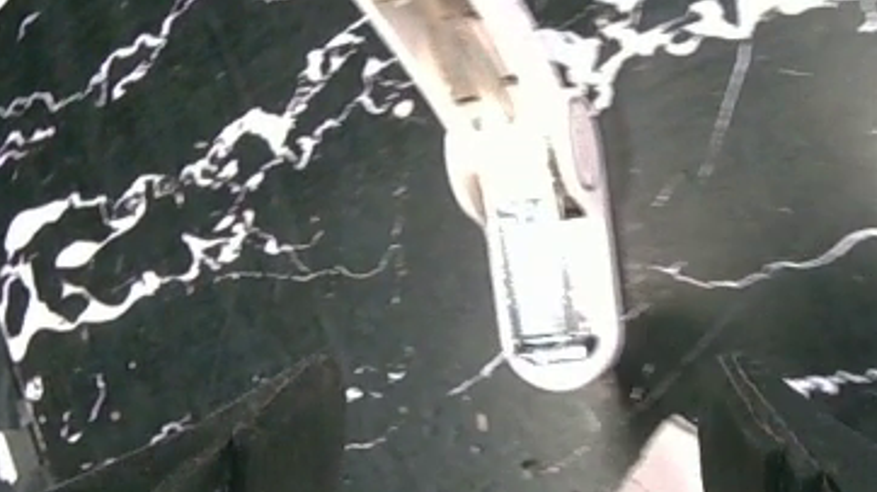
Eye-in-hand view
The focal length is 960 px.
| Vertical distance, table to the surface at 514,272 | 0.017 metres. |
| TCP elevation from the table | 0.074 metres. |
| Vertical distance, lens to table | 0.213 metres. |
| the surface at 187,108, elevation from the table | 0.000 metres. |
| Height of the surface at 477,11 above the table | 0.053 metres. |
